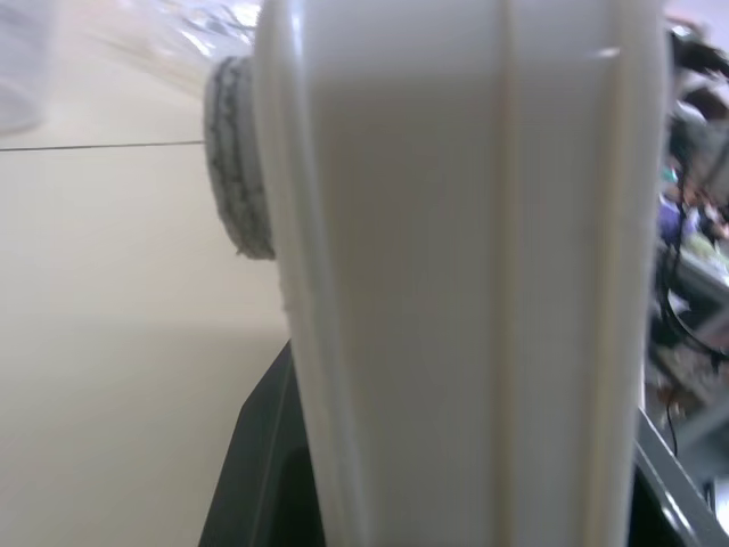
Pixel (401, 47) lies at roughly two inches from the camera.
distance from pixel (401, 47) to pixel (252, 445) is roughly two inches
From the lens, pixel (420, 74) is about two inches away.
